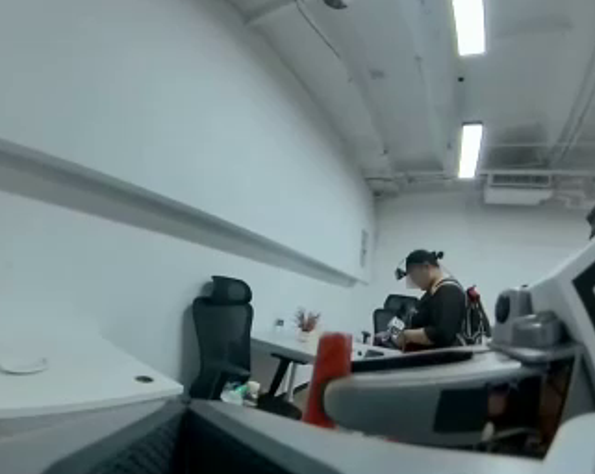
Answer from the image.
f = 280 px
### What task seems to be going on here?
Someone wearing a head-mounted device and a backpack-like harness seems to be handling something at a desk, perhaps operating equipment.

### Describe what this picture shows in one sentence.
A person in dark clothes and headgear is at a white desk in a white-walled office, with black office chairs, a small plant and grey and red equipment parts in the foreground.

### Tell me how far it is between the point at (25, 365) and the surface at (278, 373). (Unit: millimetres)
1435 millimeters

### What depth does the camera see the surface at (128, 52) at? (Unit: millimetres)
1019 millimeters

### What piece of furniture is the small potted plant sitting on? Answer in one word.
Desk

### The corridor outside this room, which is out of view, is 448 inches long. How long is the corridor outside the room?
The corridor is 448 inches long.

### Is it more than 2000 millimeters from the camera to the surface at (115, 99)? Yes or no?
no

